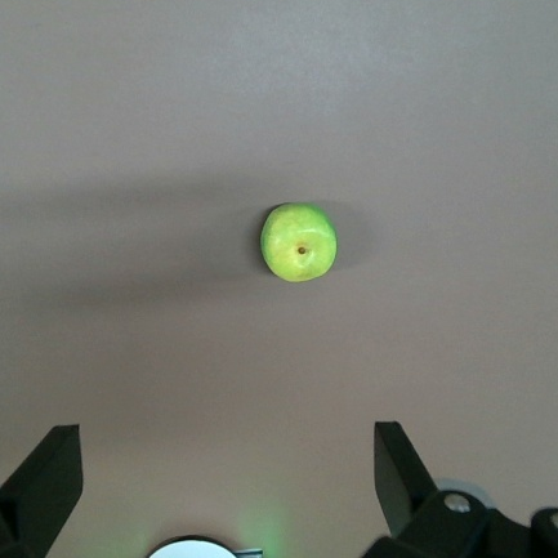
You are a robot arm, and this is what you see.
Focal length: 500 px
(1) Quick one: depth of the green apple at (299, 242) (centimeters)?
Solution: 50.1 centimeters.
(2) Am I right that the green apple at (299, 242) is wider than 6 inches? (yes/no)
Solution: No.
